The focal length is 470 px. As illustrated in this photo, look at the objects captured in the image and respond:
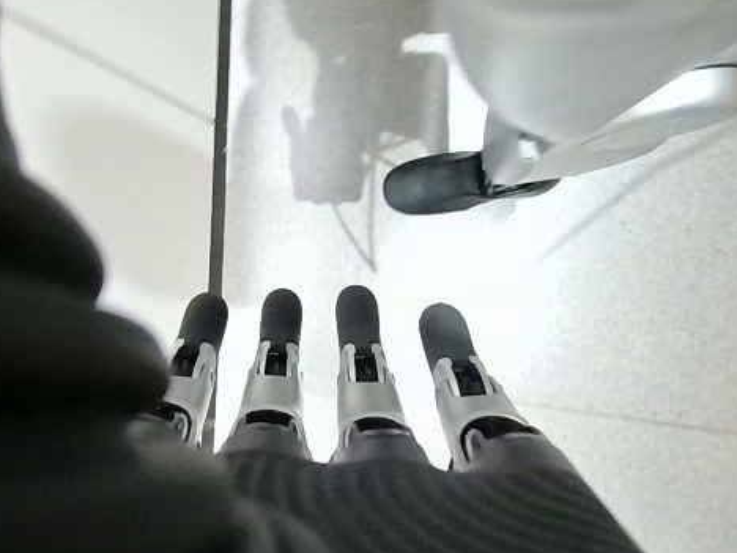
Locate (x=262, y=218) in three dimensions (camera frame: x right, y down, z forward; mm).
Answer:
(-129, -71, 558)

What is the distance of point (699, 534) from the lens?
1.807 feet

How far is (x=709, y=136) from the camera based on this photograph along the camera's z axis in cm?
52.1

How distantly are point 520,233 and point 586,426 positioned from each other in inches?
8.81

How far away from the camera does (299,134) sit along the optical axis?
1.800 feet

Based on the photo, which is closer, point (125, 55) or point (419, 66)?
point (125, 55)

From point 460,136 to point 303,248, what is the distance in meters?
0.208

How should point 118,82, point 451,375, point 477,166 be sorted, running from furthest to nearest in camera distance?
point 477,166 > point 118,82 > point 451,375

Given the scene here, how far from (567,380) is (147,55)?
0.521m

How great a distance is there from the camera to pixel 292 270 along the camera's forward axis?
563mm

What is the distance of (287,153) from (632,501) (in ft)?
1.798

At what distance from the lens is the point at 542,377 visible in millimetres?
556

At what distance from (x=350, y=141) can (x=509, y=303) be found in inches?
9.96

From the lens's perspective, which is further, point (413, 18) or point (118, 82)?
point (413, 18)

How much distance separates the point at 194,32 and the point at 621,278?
0.483 m

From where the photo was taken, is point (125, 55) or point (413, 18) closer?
point (125, 55)

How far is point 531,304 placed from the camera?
55.0 cm

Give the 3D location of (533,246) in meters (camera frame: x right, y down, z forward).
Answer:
(0.171, -0.030, 0.545)

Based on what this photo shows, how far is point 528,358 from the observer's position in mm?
556

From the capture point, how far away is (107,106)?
30.9 cm

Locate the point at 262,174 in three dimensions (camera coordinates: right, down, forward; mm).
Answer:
(-127, -122, 554)

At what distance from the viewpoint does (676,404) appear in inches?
21.37

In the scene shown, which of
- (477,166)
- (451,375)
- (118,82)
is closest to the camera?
(451,375)
